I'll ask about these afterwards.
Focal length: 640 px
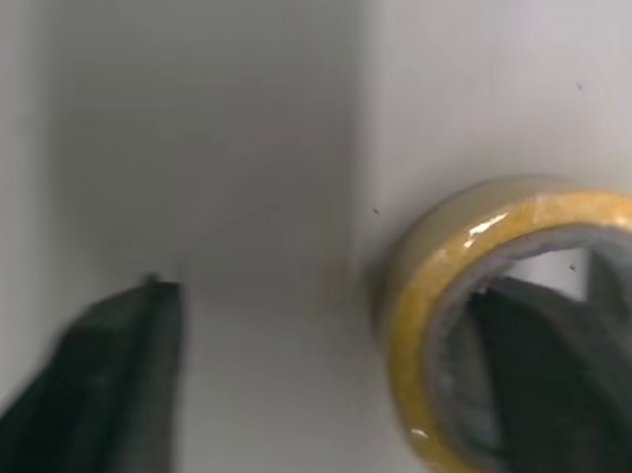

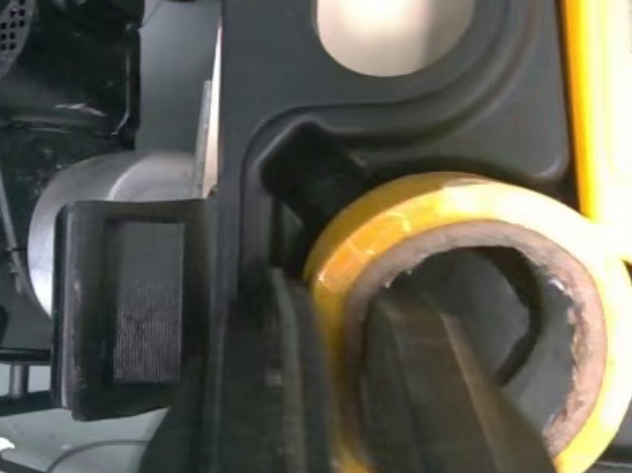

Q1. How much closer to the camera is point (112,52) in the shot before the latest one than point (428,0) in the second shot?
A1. 2.3 centimetres.

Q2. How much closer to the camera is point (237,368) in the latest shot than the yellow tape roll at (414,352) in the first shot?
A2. 2.3 centimetres.

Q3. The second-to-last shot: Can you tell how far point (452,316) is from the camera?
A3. 9.8 centimetres.

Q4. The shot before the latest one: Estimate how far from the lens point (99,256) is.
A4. 10.0 centimetres.

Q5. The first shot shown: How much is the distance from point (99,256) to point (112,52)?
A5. 3.2 centimetres.

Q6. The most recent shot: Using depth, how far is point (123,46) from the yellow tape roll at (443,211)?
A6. 23.5 centimetres.

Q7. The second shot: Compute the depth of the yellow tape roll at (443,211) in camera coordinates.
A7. 8.7 centimetres.

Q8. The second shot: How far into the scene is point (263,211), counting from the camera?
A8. 10.6 centimetres.

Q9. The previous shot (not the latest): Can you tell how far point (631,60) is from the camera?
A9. 9.6 centimetres.

